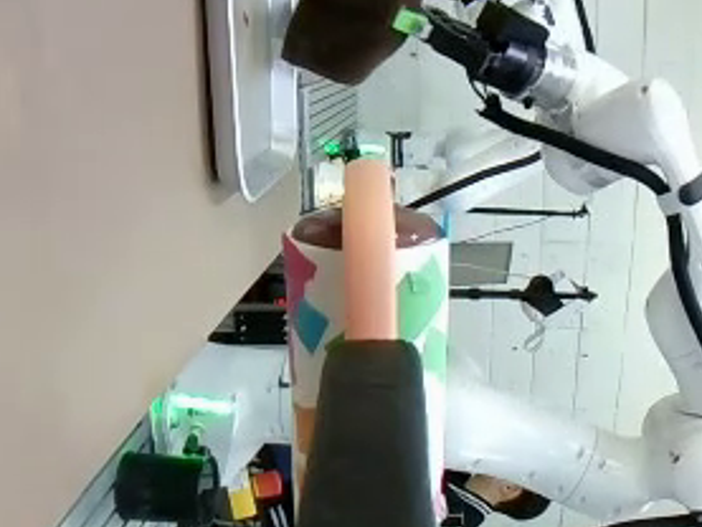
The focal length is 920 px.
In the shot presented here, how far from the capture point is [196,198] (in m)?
0.771

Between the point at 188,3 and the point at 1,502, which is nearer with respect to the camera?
the point at 1,502

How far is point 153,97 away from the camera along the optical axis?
664mm

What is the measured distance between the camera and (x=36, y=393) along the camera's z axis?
1.588 feet

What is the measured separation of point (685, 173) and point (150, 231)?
2.021 feet

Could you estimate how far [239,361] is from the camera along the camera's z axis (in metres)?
1.143

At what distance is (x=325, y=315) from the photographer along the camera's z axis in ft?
0.681

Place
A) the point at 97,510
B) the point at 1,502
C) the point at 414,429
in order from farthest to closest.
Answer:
the point at 97,510
the point at 1,502
the point at 414,429

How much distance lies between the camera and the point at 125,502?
0.973 metres

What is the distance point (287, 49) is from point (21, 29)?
54.3 cm

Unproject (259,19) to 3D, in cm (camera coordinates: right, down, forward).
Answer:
(-9.6, -26.7, 97.2)

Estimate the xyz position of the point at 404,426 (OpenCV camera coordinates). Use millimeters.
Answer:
(8, 25, 138)

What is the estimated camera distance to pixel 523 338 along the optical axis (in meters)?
3.945

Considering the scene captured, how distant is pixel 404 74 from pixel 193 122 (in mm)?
3017

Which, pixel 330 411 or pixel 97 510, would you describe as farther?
pixel 97 510

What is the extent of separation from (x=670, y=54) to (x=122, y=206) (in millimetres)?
3445

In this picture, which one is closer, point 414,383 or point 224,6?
point 414,383

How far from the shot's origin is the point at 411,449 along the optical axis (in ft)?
0.432

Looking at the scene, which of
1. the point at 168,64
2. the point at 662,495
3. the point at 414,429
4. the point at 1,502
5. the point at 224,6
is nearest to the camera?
the point at 414,429

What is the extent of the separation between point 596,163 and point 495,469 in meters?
0.374

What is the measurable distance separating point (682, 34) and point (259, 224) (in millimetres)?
3111

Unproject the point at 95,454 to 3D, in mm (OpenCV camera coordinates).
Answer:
(-164, 120, 564)

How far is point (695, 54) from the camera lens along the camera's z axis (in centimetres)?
358.5
